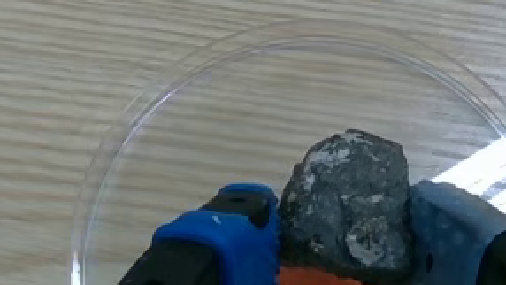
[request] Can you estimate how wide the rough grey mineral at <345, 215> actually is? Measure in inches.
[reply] Approximately 1.0 in.
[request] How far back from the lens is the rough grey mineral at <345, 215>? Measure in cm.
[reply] Depth: 13.3 cm.
